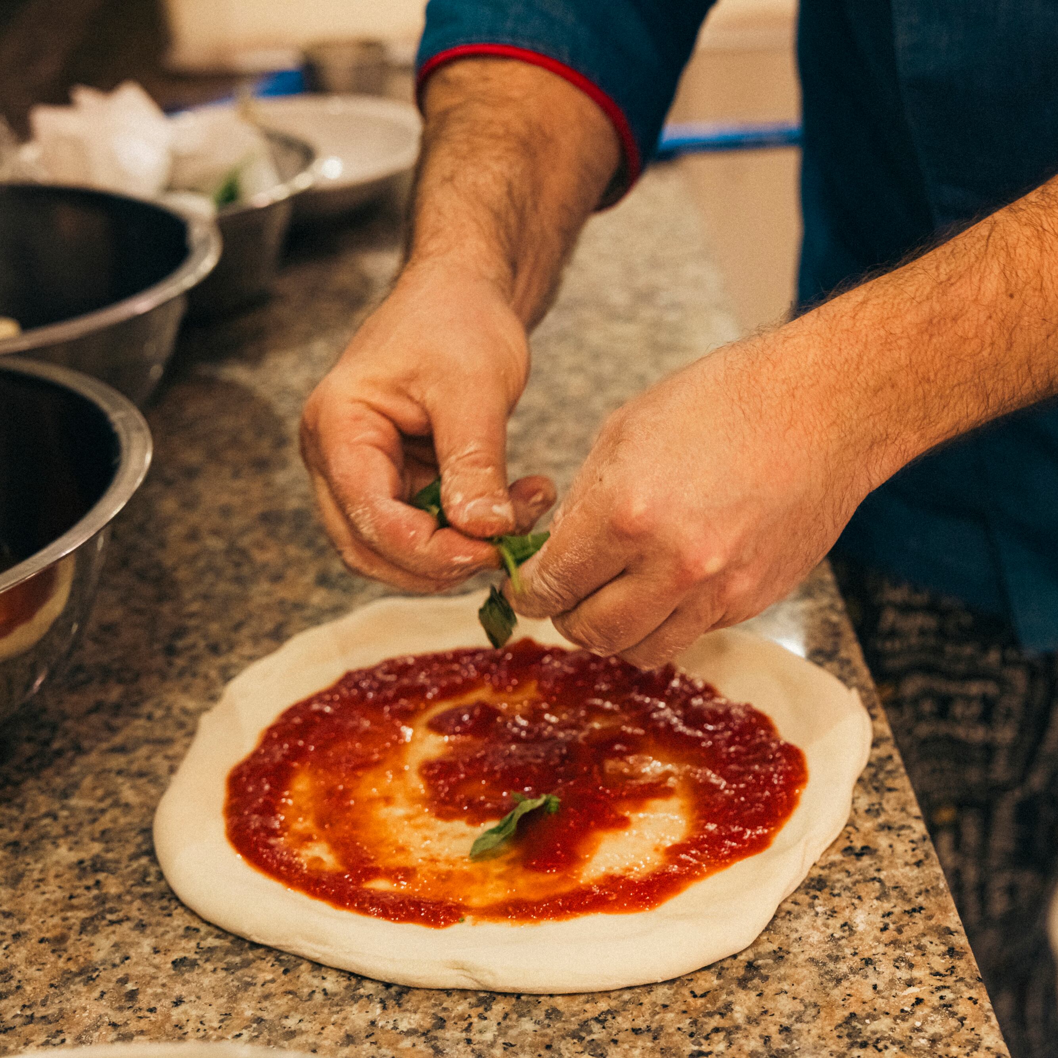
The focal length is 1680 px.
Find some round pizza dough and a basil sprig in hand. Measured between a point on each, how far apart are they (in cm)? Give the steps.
Round pizza dough: pixel (504, 943), depth ≈ 57.5 cm
Basil sprig in hand: pixel (509, 556), depth ≈ 62.8 cm
Gap in the image plane ≈ 13.2 cm
Depth gap = 62.8 - 57.5 = 5.3 cm
Straight-line distance = √(gap in the image plane² + depth gap²) = √(13.2² + 5.3²) = 14.2 cm
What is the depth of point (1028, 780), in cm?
81.5
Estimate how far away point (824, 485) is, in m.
0.58
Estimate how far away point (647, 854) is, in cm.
61.3
